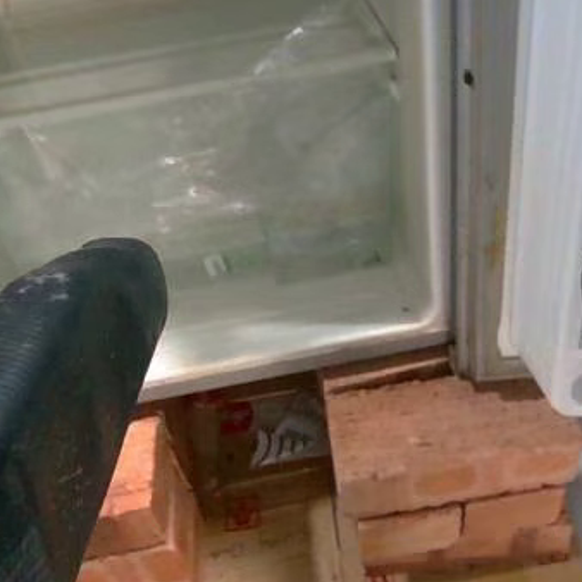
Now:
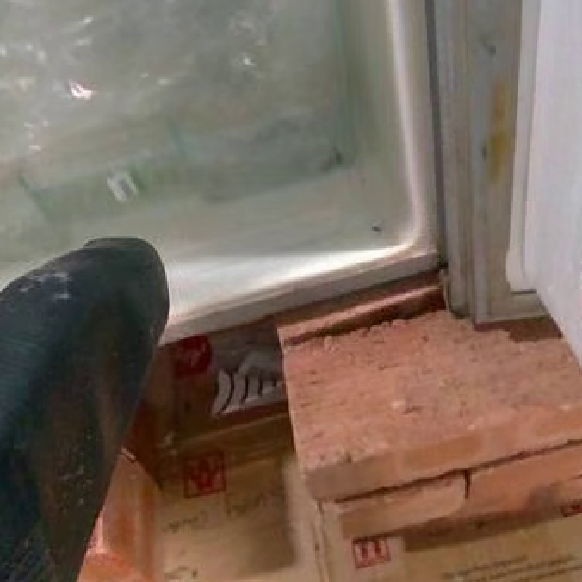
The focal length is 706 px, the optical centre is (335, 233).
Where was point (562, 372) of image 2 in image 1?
[538, 424]
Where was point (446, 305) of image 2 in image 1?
[453, 371]
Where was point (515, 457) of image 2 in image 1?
[501, 494]
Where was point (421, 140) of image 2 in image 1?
[442, 243]
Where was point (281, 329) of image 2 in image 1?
[326, 382]
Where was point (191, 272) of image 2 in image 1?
[264, 331]
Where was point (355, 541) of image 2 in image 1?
[367, 573]
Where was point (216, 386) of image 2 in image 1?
[255, 442]
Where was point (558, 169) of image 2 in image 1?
[531, 262]
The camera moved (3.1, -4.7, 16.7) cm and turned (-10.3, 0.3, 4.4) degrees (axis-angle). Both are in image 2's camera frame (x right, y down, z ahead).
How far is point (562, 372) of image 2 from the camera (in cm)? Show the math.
Same point in image 1: (538, 424)
Lens distortion: small
With the camera's turn undone = (538, 424) rotated by (10.3, -0.3, -4.4) degrees = (537, 277)
Shift in y = 277 - 372 = -95 px
Pixels from centre = 277 - 233 = 44 px
Depth = (focal length * move down - pixels from centre * move ahead) / shift = (706 * (-4.7) - 44 * 16.7) / (-95) = (-3318.2 - 734.8) / (-95) = -4053 / (-95) = 42.7 cm
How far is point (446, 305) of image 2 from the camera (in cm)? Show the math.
Same point in image 1: (453, 371)
Lens distortion: small
With the camera's turn undone = (453, 371) rotated by (10.3, -0.3, -4.4) degrees = (452, 233)
Shift in y = 233 - 305 = -72 px
Pixels from centre = 233 - 233 = 0 px
Depth = (focal length * move down - pixels from centre * move ahead) / shift = (706 * (-4.7) - 0 * 16.7) / (-72) = (-3318.2 - 0) / (-72) = -3318.2 / (-72) = 46.1 cm
